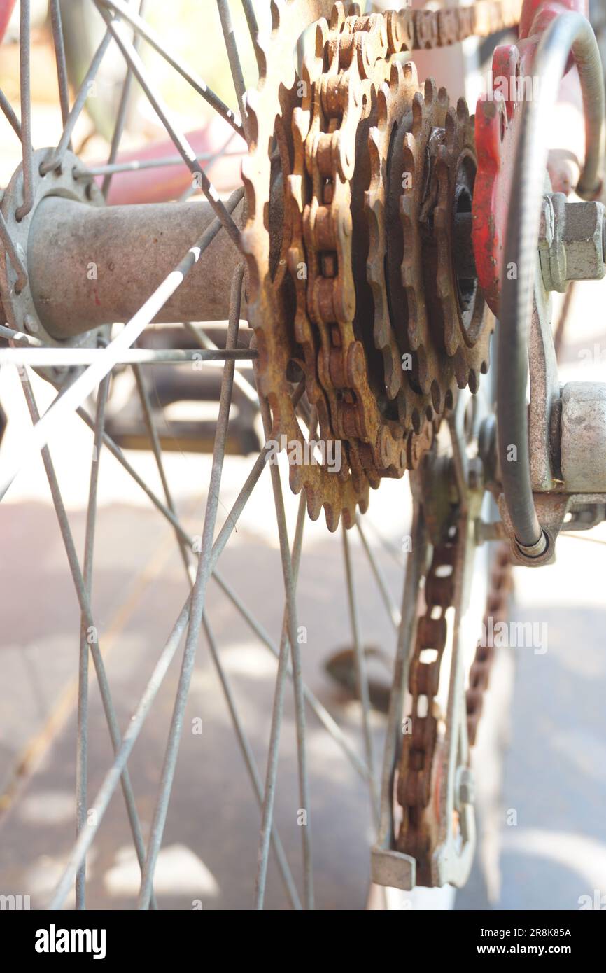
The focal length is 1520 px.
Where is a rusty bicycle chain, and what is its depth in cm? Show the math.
Location: (429, 685)
Endpoints: (420, 883), (455, 528)
Size in pixels = √((455 − 420)² + (883 − 528)²) = 357 px
True size ≈ 8.5 cm
Depth = focal length × true size / size in pixels = 1520 × 8.5 / 357 = 36.2 cm
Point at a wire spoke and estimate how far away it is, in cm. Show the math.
Location: (197, 600)
Endpoints: (144, 907), (241, 264)
Size in pixels = √((241 − 144)² + (907 − 264)²) = 650 px
True size ≈ 12.3 cm
Depth = focal length × true size / size in pixels = 1520 × 12.3 / 650 = 28.8 cm
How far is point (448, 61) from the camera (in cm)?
42.3
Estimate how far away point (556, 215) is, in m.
0.288
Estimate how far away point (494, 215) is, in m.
0.276
